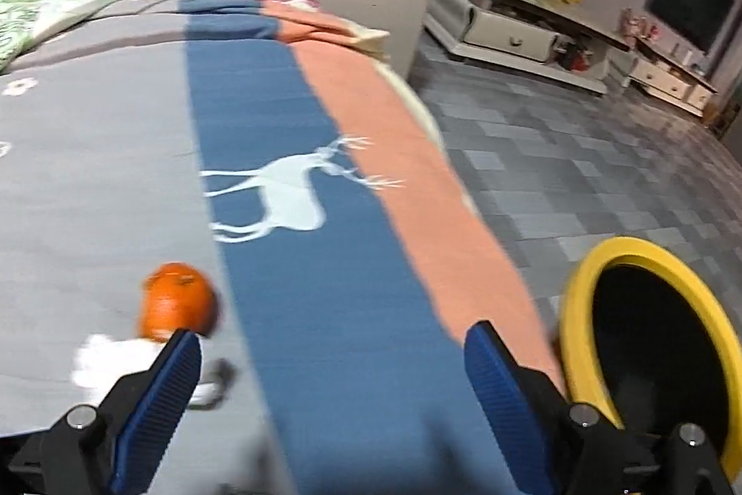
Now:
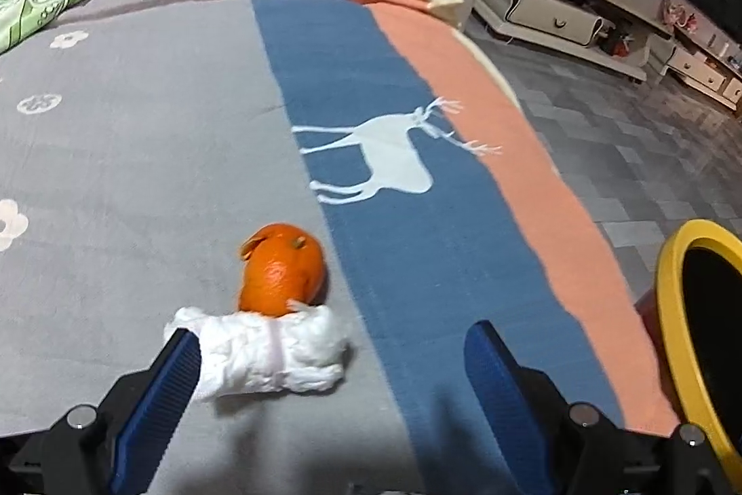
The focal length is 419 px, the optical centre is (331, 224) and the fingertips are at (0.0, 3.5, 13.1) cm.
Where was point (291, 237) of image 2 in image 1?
[179, 275]
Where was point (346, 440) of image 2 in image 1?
[225, 448]
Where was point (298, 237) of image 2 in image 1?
[186, 275]
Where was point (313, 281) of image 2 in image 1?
[199, 313]
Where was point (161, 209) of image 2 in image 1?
[87, 249]
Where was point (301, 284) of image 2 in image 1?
[185, 315]
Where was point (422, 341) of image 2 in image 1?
[297, 365]
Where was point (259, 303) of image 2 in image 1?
[152, 331]
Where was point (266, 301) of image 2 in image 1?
[158, 330]
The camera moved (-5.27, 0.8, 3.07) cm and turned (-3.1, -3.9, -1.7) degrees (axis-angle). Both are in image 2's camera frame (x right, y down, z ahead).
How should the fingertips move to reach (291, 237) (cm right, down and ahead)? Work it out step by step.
Match in image 1: (179, 275)
Lens distortion: too large to triangulate
Estimated depth ≈ 21.0 cm
Right of the camera = (x - centre x) × depth / focal length = (291 - 331) × 21.0 / 419 = -2.0 cm
Down from the camera = (y - centre y) × depth / focal length = (237 - 224) × 21.0 / 419 = 0.7 cm
Offset = (right, down, depth) - fingertips = (-2.0, 0.7, 21.0) - (0.0, 3.5, 13.1) = (-2.0, -2.8, 7.9) cm
If I closed now, would that point be between the fingertips? no
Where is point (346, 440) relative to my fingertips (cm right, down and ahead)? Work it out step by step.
Match in image 1: (225, 448)
Lens distortion: too large to triangulate
Estimated depth ≈ 17.3 cm
Right of the camera ≈ 0.7 cm
Down from the camera ≈ 9.9 cm
Offset = (right, down, depth) - fingertips = (0.7, 9.9, 17.3) - (0.0, 3.5, 13.1) = (0.7, 6.4, 4.2) cm
If I closed now, would that point be between the fingertips? no
